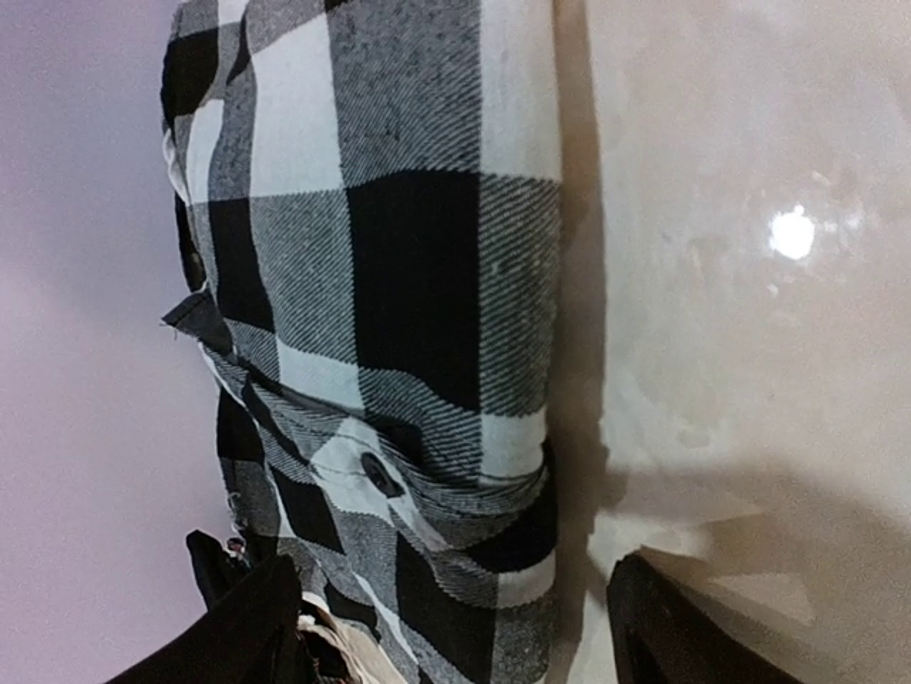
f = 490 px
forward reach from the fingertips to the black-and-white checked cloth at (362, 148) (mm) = 38
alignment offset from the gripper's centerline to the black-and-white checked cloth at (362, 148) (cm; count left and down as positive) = (2, -8)
